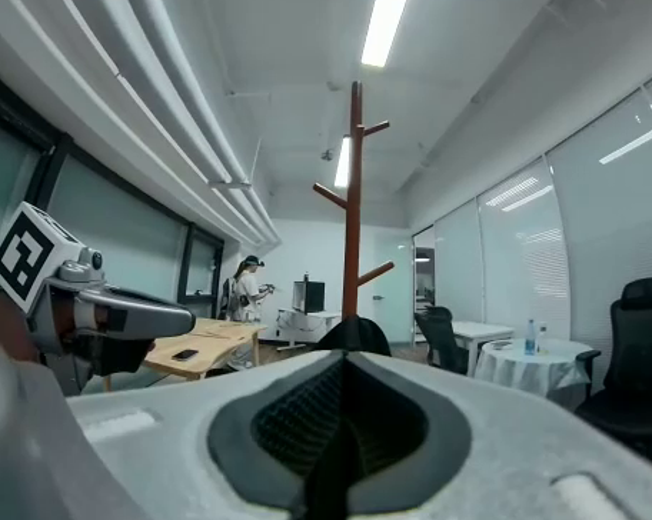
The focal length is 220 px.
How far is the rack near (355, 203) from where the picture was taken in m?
0.49 m
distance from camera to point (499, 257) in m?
2.09 m
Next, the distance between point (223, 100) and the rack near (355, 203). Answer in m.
2.57 m
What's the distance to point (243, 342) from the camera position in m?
1.45 m
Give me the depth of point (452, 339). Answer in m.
1.73 m
